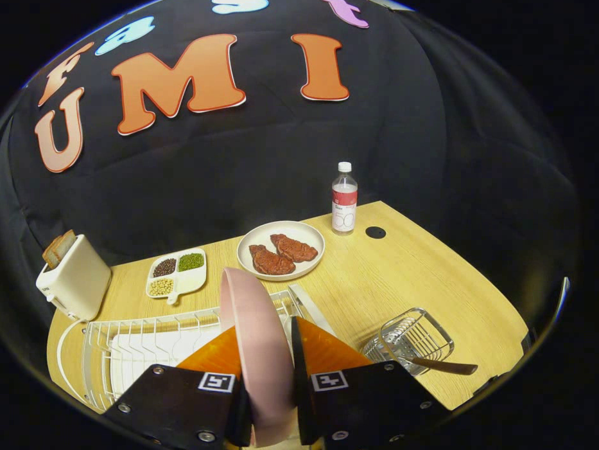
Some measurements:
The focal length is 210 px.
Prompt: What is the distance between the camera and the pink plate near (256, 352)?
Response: Approximately 8.0 cm.

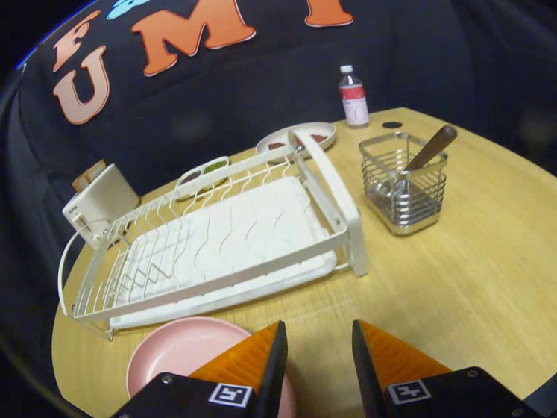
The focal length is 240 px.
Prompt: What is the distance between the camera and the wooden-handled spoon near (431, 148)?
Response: Approximately 15.6 cm.

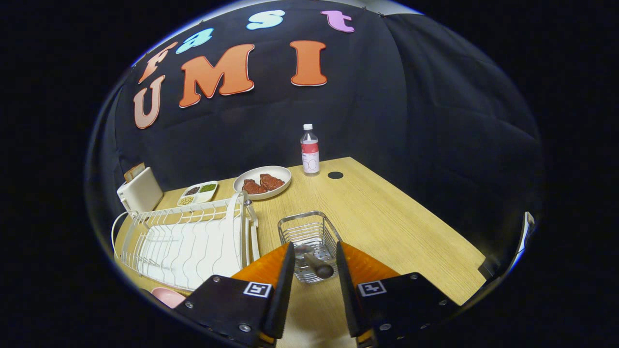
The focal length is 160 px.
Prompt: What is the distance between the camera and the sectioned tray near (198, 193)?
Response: Approximately 44.0 cm.

